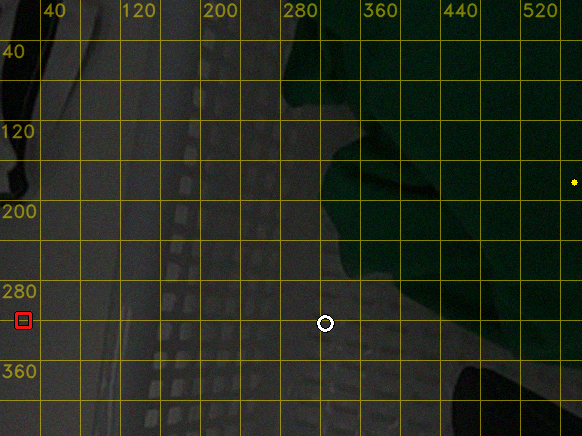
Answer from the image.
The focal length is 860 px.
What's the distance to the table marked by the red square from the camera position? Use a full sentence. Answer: The z-distance from the camera to the table marked by the red square is 0.414 meters.
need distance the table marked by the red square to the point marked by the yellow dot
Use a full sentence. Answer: Measured in 3D, the distance from the table marked by the red square to the point marked by the yellow dot is 0.264 meters.
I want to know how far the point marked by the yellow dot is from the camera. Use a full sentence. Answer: The distance between the lens and the point marked by the yellow dot is 0.289 meters.
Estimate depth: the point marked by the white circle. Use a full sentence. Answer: The distance from the camera to the point marked by the white circle is 0.374 meters.
